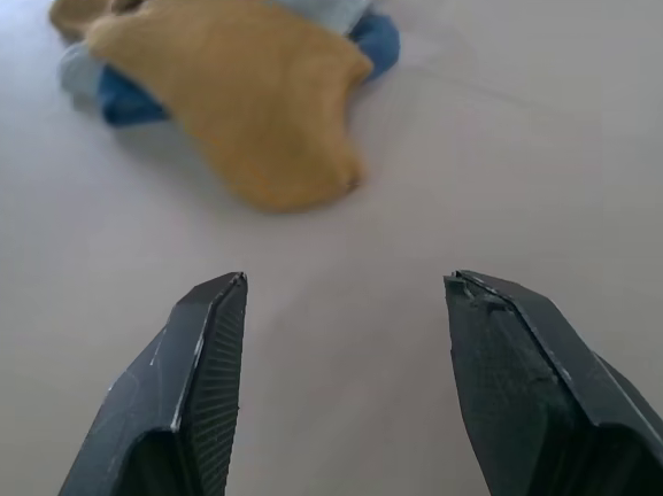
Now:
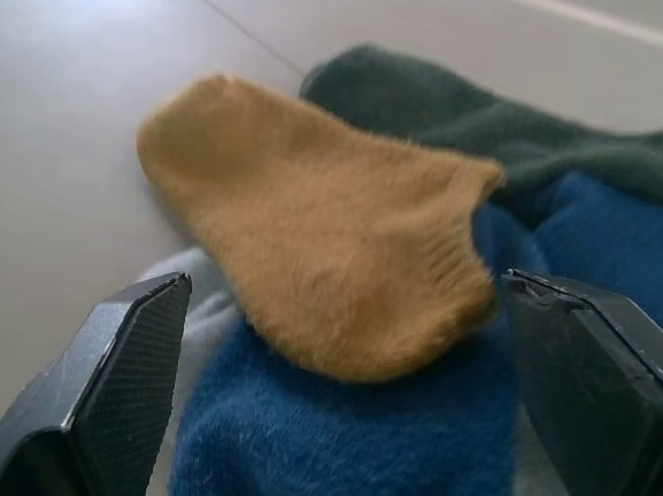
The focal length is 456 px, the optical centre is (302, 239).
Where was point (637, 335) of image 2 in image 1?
on the gripper
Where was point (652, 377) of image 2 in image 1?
on the gripper
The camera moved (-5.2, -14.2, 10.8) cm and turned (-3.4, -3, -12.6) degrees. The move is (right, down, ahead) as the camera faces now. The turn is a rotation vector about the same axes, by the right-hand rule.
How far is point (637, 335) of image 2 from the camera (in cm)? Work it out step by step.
In image 1: it moves with the camera, so can't triangulate
Depth by eye ~ 6.7 cm
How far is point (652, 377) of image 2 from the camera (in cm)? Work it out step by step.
In image 1: it moves with the camera, so can't triangulate
Depth by eye ~ 6.1 cm
